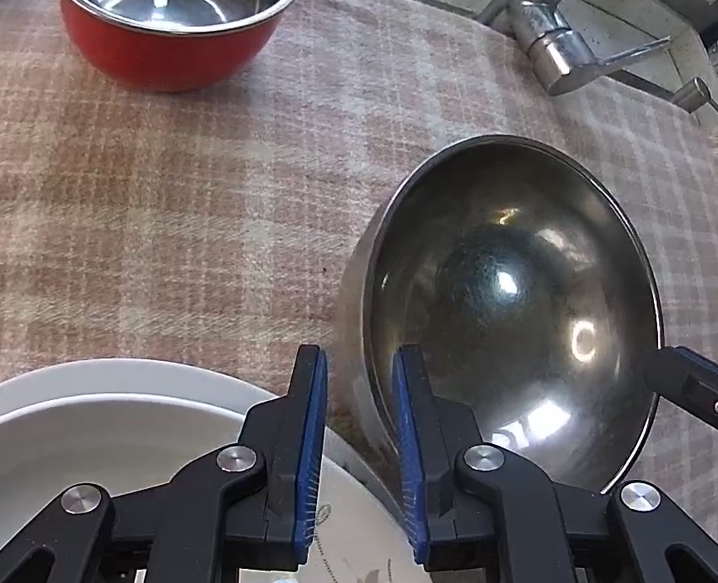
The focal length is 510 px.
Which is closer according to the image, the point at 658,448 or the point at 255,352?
the point at 255,352

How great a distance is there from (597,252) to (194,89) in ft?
0.612

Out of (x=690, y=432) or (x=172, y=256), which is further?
(x=690, y=432)

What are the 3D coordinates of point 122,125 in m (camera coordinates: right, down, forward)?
(-0.103, -0.069, 0.196)

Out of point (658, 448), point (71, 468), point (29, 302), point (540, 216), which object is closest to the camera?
point (71, 468)

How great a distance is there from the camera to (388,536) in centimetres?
15.1

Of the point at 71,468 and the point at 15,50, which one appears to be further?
the point at 15,50

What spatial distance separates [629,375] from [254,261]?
161 millimetres

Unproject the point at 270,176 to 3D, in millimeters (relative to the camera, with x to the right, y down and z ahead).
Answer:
(-39, -50, 217)

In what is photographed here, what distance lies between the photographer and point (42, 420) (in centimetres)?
11.9

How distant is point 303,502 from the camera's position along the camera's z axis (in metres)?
0.076

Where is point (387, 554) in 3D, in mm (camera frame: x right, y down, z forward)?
(9, 87, 153)

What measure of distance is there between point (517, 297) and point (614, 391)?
57mm

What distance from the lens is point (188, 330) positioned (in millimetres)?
192

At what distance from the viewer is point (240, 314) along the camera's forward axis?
0.656ft

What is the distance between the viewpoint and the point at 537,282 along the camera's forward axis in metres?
0.198

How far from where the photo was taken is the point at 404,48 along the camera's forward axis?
0.277 meters

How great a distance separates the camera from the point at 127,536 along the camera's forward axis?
6.7 cm

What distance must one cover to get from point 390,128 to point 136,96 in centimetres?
12.8

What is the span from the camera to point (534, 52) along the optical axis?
0.296m

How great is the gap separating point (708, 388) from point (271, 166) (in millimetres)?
201

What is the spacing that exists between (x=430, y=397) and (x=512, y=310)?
104mm

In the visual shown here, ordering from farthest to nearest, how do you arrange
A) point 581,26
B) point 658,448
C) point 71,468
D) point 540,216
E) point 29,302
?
point 581,26, point 658,448, point 540,216, point 29,302, point 71,468
